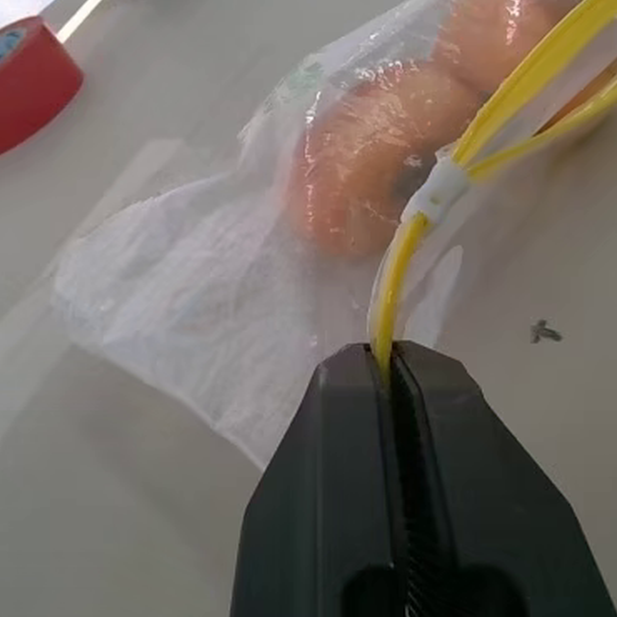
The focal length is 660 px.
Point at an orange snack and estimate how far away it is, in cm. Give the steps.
Position in the image: (367, 154)
Endpoints: (311, 240), (431, 61)
Apparent span = √((431 - 311)² + (240 - 61)²) = 216 px
Actual span ≈ 6.6 cm
Distance = focal length × actual span / apparent span = 660 × 6.6 / 216 = 20.2 cm
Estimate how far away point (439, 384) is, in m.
0.080
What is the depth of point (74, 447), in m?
0.215
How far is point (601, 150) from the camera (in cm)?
20.1
